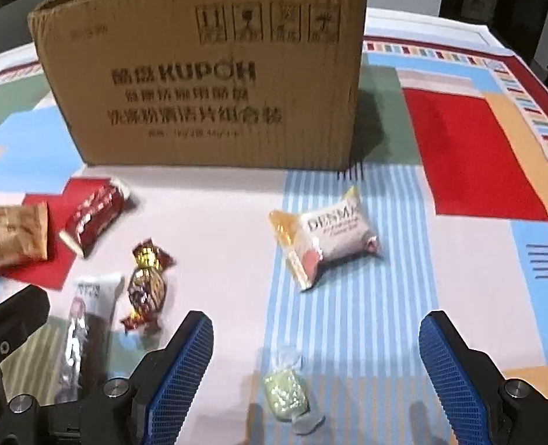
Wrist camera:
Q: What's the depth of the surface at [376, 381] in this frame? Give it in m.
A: 0.167 meters
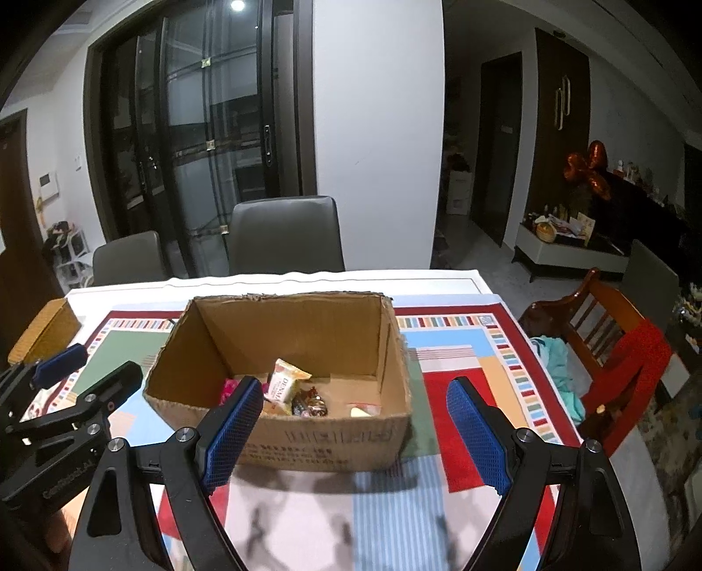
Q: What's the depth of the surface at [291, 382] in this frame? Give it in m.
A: 0.310 meters
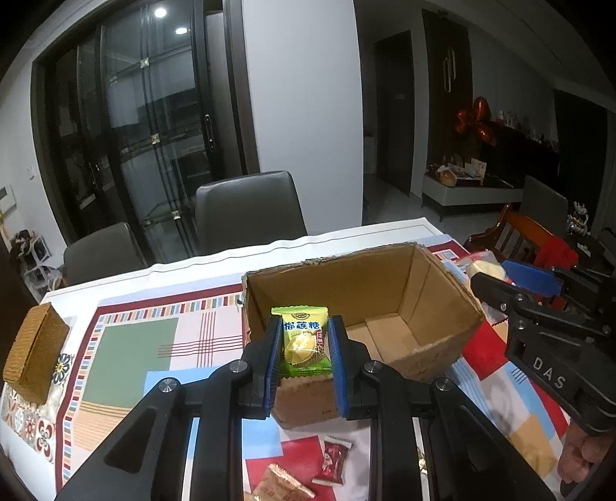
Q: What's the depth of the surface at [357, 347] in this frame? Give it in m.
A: 0.089 meters
